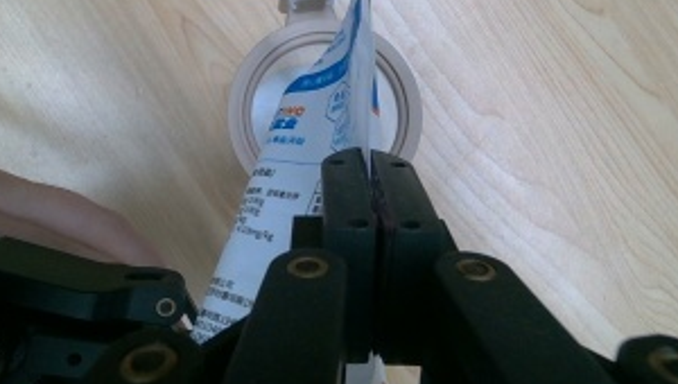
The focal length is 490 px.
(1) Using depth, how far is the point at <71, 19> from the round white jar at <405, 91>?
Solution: Estimated: 0.201 meters.
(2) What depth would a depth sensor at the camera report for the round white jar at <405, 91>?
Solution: Close to 0.200 meters.
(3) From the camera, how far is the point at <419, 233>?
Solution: Roughly 0.080 meters.
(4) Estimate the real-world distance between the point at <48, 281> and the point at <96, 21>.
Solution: Roughly 0.206 meters.
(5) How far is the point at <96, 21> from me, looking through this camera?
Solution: 0.271 meters from the camera.
